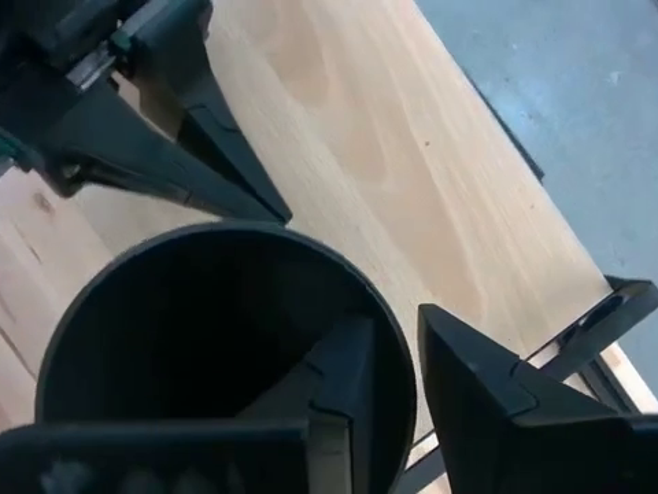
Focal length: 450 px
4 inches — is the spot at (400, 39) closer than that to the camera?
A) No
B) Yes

A) No

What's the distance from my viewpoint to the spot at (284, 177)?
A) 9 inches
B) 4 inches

A) 9 inches

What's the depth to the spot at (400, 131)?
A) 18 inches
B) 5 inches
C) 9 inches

C) 9 inches

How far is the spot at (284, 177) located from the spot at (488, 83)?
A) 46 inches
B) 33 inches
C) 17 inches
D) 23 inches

A) 46 inches

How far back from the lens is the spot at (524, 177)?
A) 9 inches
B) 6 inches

A) 9 inches

